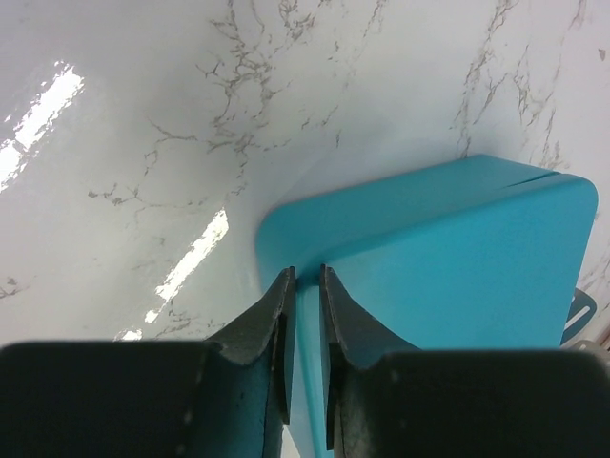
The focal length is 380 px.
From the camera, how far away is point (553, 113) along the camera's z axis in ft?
0.889

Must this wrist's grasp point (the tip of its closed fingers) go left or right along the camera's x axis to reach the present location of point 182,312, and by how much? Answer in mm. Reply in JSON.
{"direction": "left", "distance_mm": 68}

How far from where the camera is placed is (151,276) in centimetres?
18.7

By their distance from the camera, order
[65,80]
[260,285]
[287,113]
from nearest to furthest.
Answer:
[65,80] < [287,113] < [260,285]

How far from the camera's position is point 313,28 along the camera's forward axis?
17.6 centimetres

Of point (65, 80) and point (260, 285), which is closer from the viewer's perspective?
point (65, 80)

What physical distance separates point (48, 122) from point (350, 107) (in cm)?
13.8

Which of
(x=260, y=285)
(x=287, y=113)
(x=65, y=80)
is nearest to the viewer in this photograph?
(x=65, y=80)

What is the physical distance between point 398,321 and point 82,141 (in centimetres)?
16.0

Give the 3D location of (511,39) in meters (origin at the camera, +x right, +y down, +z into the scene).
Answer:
(0.124, -0.118, 0.229)

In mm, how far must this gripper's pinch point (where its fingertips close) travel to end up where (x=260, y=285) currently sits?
72

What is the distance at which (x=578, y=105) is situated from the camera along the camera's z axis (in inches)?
11.00

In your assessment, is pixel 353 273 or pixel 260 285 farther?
pixel 260 285

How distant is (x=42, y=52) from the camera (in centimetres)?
13.8

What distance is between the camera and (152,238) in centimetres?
18.0

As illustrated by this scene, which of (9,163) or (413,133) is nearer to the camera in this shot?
(9,163)

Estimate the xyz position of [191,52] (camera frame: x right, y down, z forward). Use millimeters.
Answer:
(-51, -76, 158)

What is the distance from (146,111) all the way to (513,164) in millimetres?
201

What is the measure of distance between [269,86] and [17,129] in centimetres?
10.4

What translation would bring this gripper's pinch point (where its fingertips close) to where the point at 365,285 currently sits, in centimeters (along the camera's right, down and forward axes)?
(2.5, 0.5, 1.3)

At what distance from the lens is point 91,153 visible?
0.156 meters

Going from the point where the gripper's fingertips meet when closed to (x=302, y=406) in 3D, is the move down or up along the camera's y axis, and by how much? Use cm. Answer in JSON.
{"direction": "down", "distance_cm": 7.0}

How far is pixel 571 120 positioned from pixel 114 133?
0.312 meters

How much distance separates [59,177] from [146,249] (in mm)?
48

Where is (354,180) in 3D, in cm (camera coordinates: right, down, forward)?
(2.5, -2.9, 21.8)

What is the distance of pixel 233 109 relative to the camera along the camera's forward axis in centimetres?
17.4

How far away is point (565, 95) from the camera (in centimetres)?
26.9
